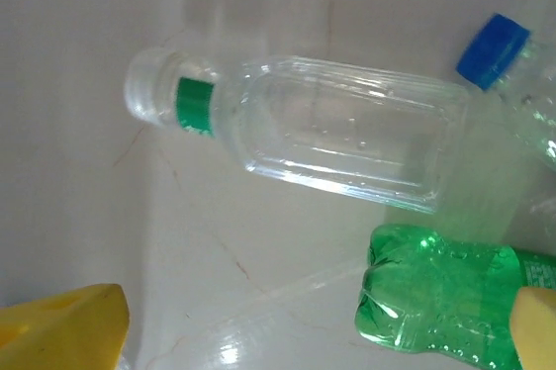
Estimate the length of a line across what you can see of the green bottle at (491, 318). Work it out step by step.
Real size ≈ 5.7 cm
Edge pixels: (481, 369), (507, 246)
Apparent size = √((507 − 481)² + (369 − 246)²) = 126 px
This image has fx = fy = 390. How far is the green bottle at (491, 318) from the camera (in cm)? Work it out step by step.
Depth = focal length × real size ÷ apparent size = 390 × 5.7 ÷ 126 = 17.6 cm
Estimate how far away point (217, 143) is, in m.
0.237
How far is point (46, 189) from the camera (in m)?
0.273
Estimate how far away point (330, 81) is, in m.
0.166
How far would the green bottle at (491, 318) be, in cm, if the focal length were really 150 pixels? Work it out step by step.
Depth = focal length × real size ÷ apparent size = 150 × 5.7 ÷ 126 = 6.8 cm
